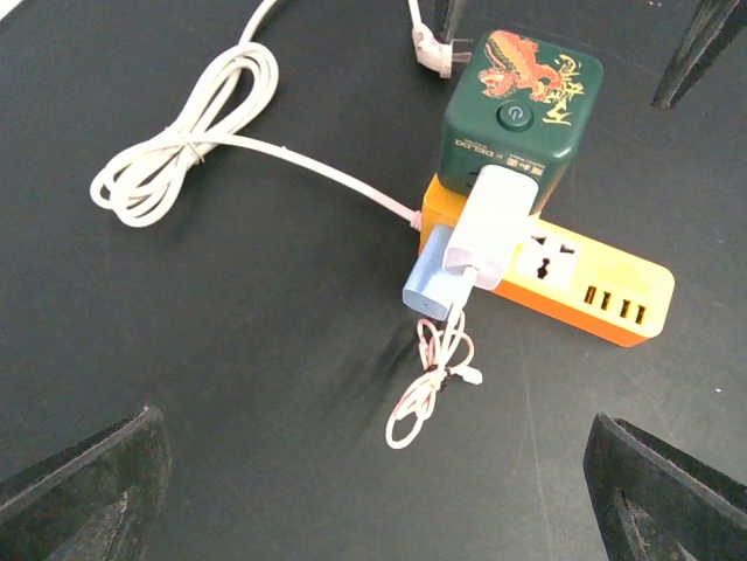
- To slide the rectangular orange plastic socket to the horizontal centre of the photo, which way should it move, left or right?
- left
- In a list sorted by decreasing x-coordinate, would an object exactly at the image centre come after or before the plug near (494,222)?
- after
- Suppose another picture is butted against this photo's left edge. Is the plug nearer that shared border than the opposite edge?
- no
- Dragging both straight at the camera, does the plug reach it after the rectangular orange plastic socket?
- no
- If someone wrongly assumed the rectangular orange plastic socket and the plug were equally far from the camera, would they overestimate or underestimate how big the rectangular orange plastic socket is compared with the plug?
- underestimate
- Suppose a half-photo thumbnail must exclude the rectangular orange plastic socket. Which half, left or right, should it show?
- left
